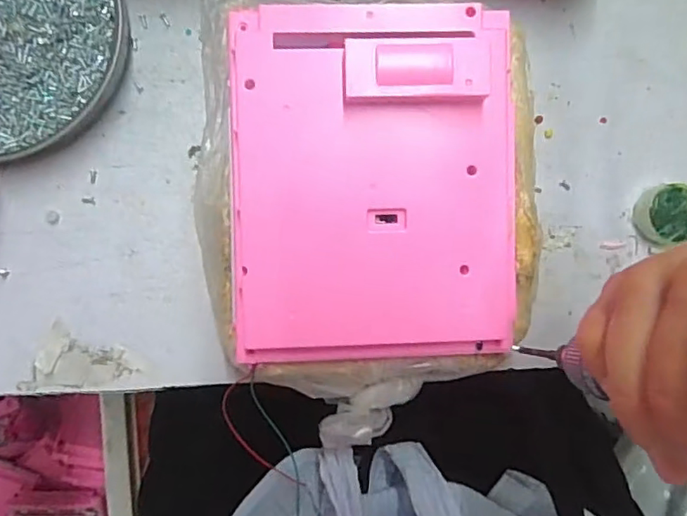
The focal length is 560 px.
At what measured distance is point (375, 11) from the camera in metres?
0.238

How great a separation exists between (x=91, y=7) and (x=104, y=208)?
0.333 feet

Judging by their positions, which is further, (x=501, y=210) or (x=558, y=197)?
(x=558, y=197)

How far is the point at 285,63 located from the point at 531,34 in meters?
0.147

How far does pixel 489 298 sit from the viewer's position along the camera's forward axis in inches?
9.84

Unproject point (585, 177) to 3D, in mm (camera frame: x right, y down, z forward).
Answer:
(137, -46, 306)

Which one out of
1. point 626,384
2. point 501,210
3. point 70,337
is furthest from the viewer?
point 70,337

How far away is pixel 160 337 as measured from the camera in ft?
1.023

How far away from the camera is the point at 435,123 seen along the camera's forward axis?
0.242 meters

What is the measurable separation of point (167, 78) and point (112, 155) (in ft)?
0.165

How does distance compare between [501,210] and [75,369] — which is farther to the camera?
[75,369]

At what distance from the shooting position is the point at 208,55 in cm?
26.4

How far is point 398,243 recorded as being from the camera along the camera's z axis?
0.818ft

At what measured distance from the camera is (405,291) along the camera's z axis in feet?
0.827

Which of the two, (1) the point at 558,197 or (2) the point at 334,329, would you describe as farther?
(1) the point at 558,197

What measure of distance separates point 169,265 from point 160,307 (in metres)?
0.023

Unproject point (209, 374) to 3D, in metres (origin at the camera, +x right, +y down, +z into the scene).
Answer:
(-0.072, 0.062, 0.312)

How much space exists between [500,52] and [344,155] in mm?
82

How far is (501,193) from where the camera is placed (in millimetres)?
245

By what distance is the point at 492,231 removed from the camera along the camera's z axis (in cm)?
24.6

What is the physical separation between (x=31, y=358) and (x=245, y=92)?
187 millimetres

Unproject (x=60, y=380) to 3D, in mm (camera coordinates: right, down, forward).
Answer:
(-149, 64, 310)

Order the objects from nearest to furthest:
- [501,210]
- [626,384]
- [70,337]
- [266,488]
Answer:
[626,384] < [501,210] < [70,337] < [266,488]
